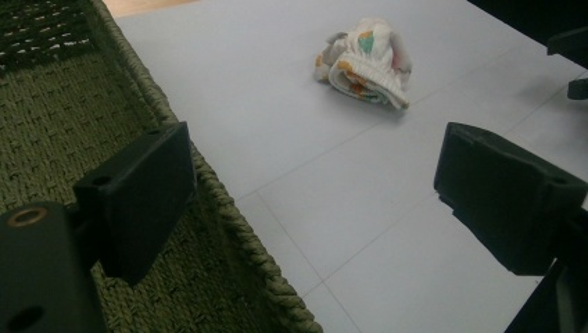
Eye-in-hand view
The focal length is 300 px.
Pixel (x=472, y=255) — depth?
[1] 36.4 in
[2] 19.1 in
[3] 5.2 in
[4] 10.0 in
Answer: 4
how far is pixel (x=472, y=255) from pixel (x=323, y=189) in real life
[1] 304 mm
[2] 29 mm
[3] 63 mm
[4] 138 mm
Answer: 4
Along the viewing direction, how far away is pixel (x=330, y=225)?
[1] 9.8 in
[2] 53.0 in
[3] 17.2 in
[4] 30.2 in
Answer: 1
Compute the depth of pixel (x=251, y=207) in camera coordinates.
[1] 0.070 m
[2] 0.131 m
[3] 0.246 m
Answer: 3
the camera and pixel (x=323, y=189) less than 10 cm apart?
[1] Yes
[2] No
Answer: 2
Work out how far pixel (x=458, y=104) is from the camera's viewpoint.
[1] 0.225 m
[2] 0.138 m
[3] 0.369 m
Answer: 3
